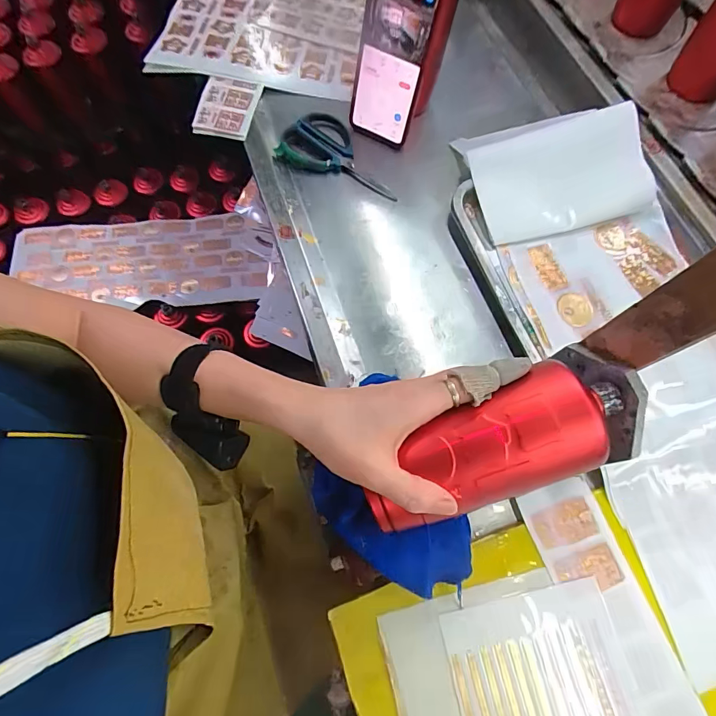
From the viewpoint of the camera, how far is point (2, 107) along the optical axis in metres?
0.934

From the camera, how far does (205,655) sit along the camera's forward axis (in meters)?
0.348

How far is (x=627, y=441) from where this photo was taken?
0.314 m

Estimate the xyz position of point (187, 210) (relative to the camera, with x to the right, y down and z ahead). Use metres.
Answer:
(-0.406, -0.351, 0.976)

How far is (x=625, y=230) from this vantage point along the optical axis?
50.0 cm

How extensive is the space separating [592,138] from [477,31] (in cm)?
26.3

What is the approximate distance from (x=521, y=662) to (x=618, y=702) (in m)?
0.078

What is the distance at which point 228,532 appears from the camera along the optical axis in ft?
1.218

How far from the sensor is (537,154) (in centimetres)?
46.4

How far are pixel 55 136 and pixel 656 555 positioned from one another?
144.9 cm

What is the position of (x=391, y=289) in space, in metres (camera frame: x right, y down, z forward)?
(0.037, -0.076, 0.457)

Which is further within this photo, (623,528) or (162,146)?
(162,146)

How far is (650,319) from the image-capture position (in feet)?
0.893

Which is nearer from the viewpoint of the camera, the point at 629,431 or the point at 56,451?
the point at 56,451

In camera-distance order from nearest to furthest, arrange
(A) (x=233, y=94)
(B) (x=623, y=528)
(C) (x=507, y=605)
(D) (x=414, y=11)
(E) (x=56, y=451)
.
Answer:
(E) (x=56, y=451) → (C) (x=507, y=605) → (B) (x=623, y=528) → (D) (x=414, y=11) → (A) (x=233, y=94)

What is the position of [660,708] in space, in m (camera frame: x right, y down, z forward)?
(0.238, 0.275, 0.321)

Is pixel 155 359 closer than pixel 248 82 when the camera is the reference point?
Yes

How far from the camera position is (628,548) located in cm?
37.7

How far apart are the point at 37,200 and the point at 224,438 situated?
1.034 m

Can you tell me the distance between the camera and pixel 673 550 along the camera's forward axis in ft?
1.235

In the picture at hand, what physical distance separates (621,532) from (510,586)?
122 millimetres

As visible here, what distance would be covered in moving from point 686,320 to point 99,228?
3.537 feet

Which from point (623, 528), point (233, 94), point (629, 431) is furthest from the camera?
point (233, 94)
